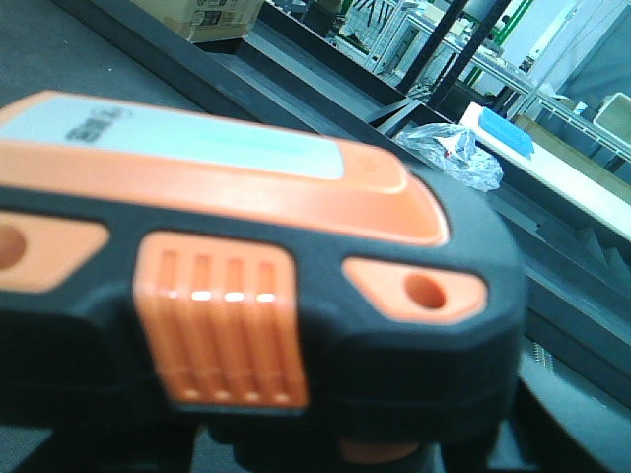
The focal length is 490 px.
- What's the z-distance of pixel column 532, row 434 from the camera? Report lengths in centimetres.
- About 7.8 centimetres
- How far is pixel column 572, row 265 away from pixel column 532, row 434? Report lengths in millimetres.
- About 949 millimetres
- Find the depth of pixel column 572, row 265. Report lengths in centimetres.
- About 91.3 centimetres
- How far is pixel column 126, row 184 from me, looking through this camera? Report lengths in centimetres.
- About 6.7 centimetres
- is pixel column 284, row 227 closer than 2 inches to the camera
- Nope
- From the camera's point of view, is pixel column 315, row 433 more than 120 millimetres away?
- Nope
